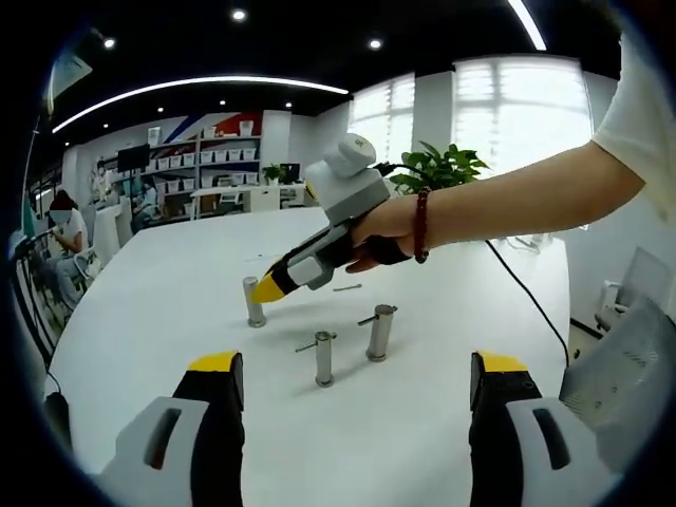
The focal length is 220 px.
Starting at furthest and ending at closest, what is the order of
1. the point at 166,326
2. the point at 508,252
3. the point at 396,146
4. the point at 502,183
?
the point at 396,146 → the point at 508,252 → the point at 166,326 → the point at 502,183

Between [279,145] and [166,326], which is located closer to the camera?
[166,326]

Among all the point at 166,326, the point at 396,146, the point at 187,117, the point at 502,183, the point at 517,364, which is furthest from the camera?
the point at 187,117

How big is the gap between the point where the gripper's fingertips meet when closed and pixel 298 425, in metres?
0.10

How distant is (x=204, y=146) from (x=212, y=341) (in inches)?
209.66

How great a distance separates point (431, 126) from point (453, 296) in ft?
9.26

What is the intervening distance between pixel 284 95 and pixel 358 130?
88.03 inches

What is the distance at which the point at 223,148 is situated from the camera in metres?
3.94

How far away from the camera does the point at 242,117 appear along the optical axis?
13.288ft

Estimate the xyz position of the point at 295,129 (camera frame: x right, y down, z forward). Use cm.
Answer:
(-142.5, -316.2, 474.1)

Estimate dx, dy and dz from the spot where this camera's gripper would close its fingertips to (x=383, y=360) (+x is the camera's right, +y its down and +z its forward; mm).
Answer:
(31, 57, 113)

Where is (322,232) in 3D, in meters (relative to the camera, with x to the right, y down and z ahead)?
(-0.035, -0.028, 0.254)

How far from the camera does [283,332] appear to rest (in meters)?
0.26

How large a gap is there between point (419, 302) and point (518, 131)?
2432 mm

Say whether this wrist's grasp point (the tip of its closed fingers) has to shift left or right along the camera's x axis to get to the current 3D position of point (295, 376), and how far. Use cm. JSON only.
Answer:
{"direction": "left", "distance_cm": 6.2}

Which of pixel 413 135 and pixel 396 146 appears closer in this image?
pixel 413 135

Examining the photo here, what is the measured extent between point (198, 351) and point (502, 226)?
0.34m

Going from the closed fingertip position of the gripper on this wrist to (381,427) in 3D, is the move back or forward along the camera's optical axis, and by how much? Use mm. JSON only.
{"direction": "forward", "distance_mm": 34}

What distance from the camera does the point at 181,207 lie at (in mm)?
3765

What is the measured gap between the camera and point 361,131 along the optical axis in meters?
3.68

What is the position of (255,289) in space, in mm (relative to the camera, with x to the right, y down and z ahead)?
(-110, 37, 233)

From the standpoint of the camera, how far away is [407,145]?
2924 mm

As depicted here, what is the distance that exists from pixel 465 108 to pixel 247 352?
9.729 ft

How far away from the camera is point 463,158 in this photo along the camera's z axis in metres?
0.71

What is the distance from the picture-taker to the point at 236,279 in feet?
1.23

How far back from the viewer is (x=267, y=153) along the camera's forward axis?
4.54 metres

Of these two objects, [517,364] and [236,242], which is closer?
[517,364]
